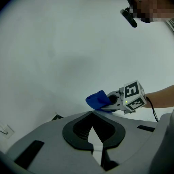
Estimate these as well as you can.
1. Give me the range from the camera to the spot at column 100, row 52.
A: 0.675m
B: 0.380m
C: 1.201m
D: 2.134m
B: 0.380m
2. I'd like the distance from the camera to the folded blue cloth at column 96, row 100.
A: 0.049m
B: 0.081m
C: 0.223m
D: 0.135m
C: 0.223m
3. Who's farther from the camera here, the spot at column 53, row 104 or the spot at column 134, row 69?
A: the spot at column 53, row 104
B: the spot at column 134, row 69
A: the spot at column 53, row 104
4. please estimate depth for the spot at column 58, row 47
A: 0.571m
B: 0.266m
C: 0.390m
C: 0.390m
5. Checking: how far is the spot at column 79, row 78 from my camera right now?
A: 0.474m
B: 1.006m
A: 0.474m
